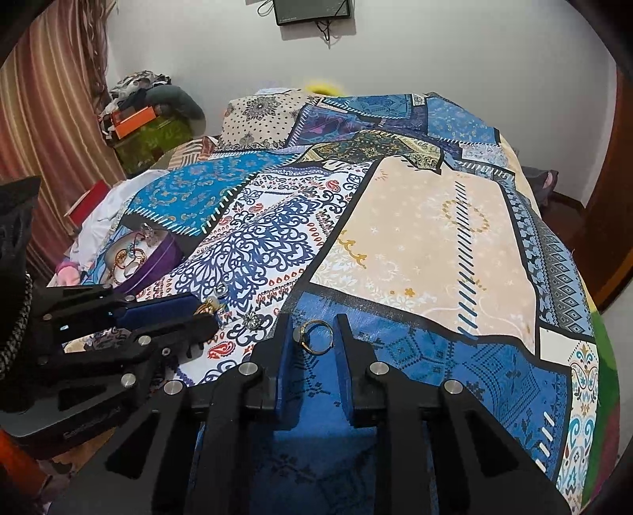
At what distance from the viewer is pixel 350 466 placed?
2.43 inches

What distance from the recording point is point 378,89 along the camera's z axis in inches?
42.65

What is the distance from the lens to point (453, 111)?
0.486 metres

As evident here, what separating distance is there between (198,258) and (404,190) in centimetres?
19.7

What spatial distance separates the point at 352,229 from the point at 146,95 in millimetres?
1709

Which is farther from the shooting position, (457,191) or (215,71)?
(215,71)

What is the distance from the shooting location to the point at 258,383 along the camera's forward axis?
0.238 ft

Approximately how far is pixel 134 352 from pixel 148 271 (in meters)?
0.136

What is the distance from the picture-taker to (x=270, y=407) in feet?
0.213

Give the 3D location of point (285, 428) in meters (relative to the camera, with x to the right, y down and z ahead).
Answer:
(-0.009, 0.065, 0.079)

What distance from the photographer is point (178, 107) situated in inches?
48.42

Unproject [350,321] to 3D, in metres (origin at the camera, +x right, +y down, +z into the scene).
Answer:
(0.022, 0.031, 0.124)

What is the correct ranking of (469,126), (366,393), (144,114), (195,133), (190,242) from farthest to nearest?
(195,133) → (144,114) → (469,126) → (190,242) → (366,393)

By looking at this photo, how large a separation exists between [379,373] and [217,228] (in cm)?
24.4

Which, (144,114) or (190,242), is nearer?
(190,242)

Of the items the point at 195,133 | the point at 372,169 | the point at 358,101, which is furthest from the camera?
the point at 195,133

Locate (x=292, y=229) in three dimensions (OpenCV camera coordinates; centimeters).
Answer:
(-1.2, -2.4, 18.1)

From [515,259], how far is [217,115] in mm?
1829

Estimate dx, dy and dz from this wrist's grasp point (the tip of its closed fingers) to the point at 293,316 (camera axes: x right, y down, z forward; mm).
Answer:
(-9, -7, 2)

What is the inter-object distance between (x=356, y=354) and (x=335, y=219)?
123mm

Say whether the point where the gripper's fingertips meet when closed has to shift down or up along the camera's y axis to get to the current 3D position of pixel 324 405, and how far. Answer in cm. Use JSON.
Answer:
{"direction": "down", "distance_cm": 2.2}

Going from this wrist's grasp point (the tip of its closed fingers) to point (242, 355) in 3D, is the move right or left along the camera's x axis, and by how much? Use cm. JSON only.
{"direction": "left", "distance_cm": 3.5}

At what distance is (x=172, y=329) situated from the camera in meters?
0.114

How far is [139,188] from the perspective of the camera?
76.6cm

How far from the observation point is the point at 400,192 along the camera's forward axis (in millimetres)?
216

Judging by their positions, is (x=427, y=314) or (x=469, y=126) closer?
(x=427, y=314)

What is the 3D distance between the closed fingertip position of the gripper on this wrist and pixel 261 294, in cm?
3.8
